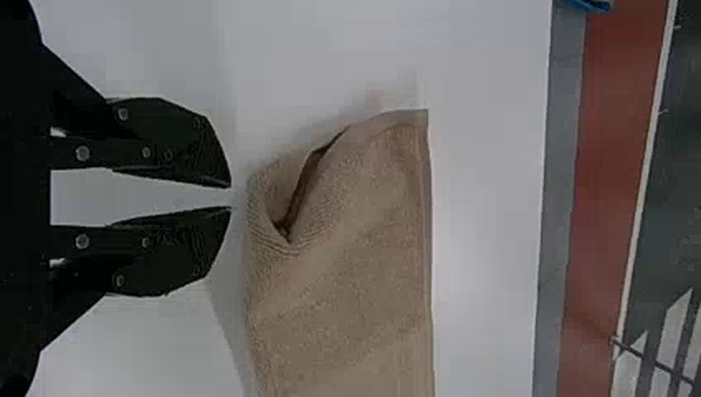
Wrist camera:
A string stretched from the surface at (x=557, y=333) to the surface at (x=637, y=118) would measure 1.50 m.
A string stretched from the surface at (x=586, y=262) to the surface at (x=128, y=28) would measure 2.81 m.
A string stretched from the surface at (x=562, y=368) to the surface at (x=268, y=128) would measure 3.18 m.
